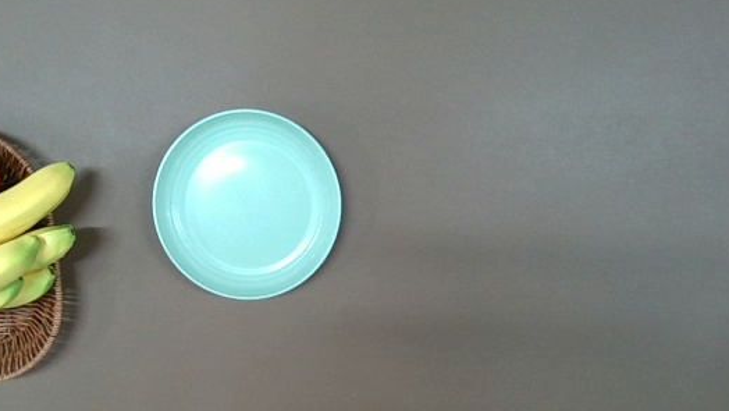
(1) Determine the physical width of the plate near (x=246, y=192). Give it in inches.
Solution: 7.7
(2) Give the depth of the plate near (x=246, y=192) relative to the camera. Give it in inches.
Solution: 22.9
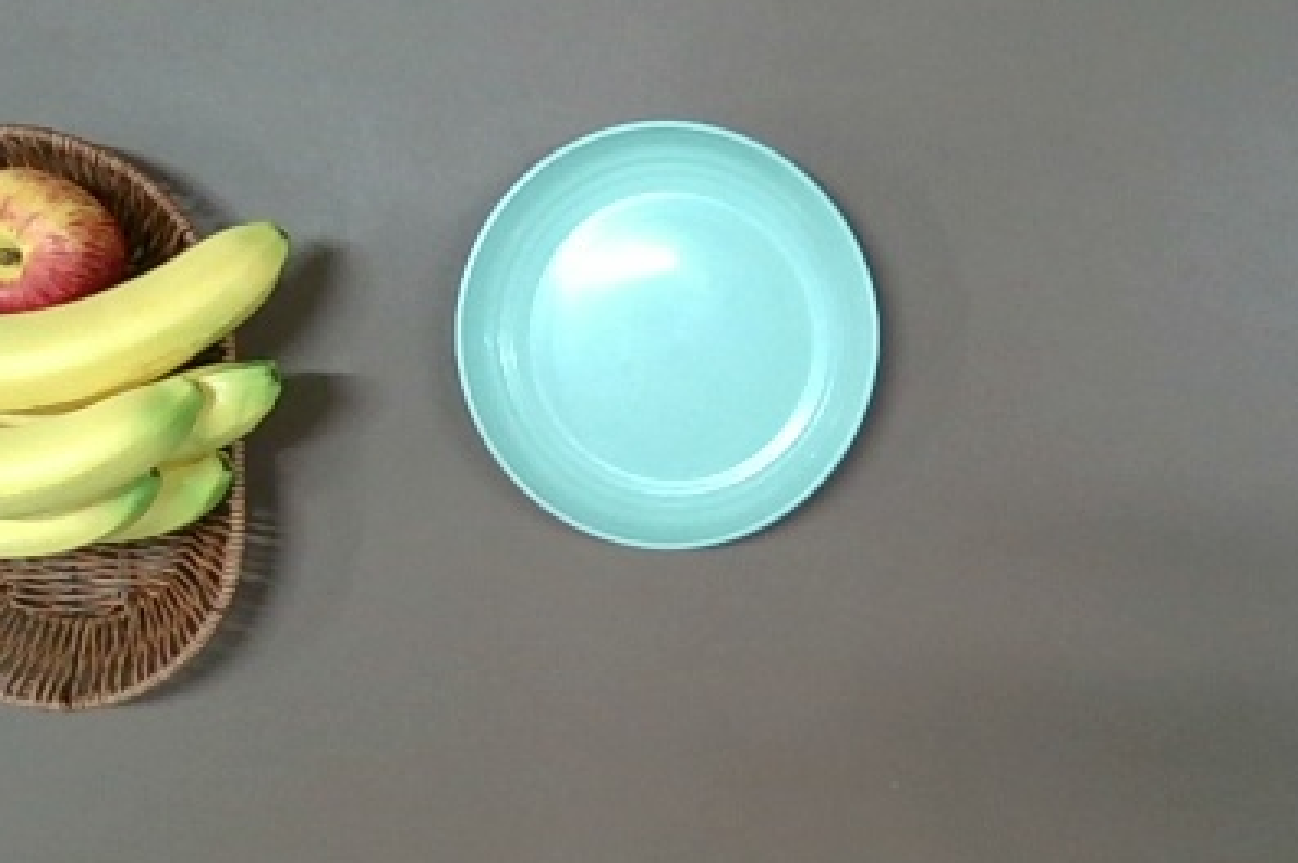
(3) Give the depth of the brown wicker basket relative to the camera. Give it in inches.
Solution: 25.2
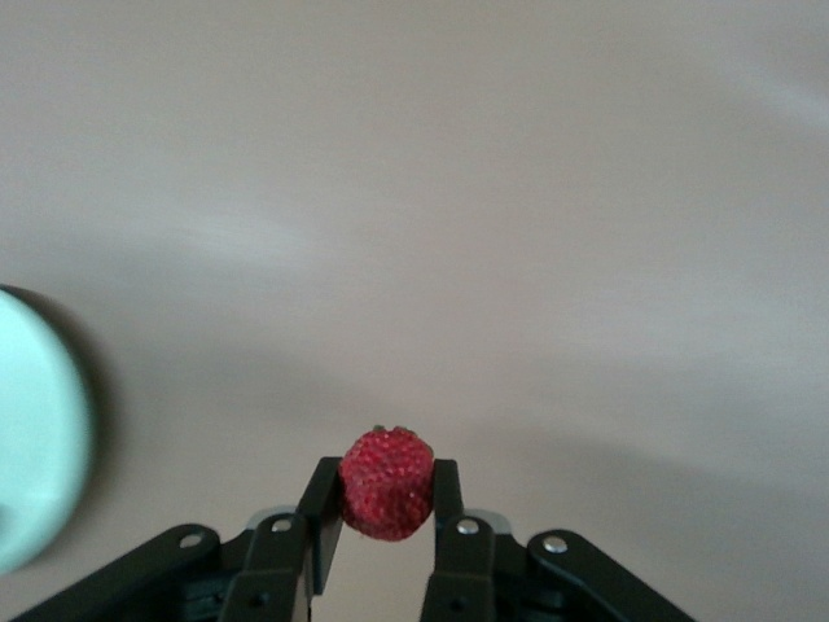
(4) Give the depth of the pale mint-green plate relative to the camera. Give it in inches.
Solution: 12.9
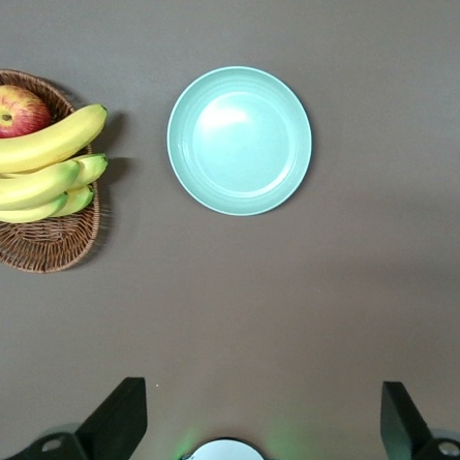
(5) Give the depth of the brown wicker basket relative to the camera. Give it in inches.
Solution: 23.8
